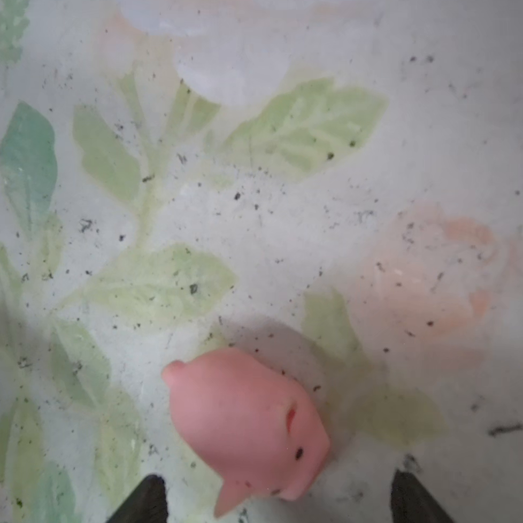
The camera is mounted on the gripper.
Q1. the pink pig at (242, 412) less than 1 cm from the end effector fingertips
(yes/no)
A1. No

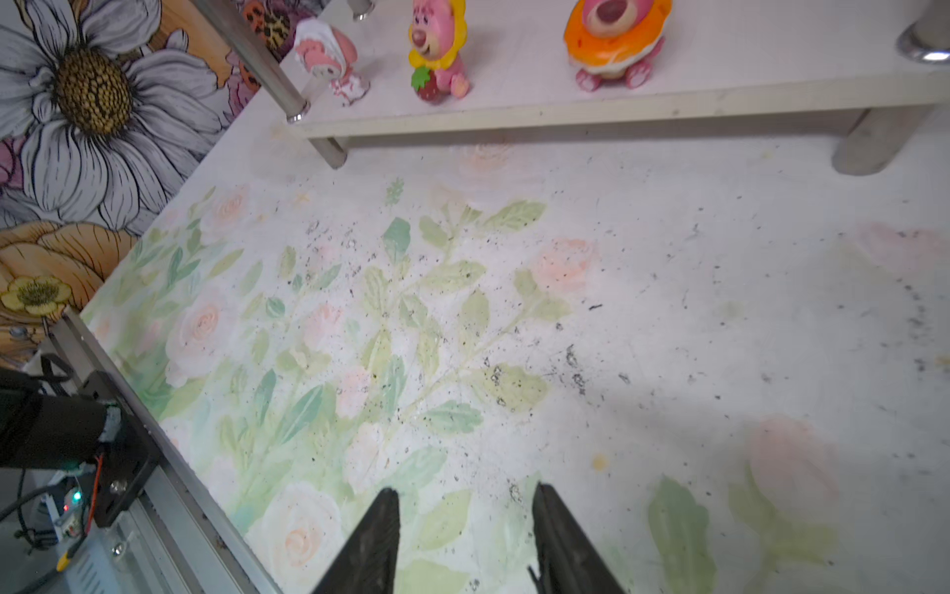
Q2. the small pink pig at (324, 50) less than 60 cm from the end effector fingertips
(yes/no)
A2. Yes

